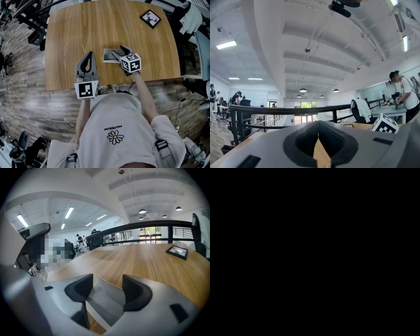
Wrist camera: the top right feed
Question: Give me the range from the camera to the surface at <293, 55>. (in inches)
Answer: Close to 128.4 in.

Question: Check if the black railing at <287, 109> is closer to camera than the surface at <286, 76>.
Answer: Yes.

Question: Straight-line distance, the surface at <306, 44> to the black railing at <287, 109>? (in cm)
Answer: Roughly 291.4 cm.

